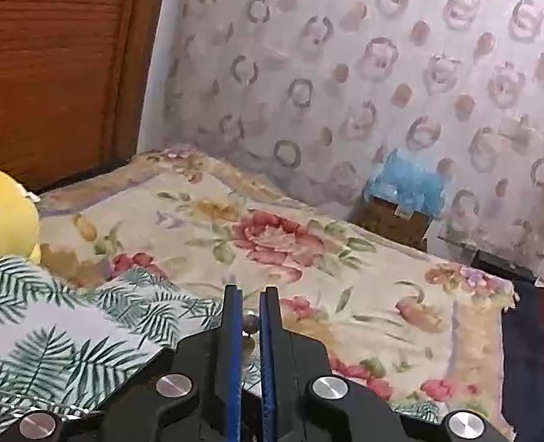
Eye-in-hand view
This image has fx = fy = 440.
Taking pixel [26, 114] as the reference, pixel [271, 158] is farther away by 1254 mm.
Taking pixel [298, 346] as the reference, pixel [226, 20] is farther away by 1973 mm.
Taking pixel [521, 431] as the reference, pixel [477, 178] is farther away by 1167 mm.
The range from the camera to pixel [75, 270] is 885 mm.
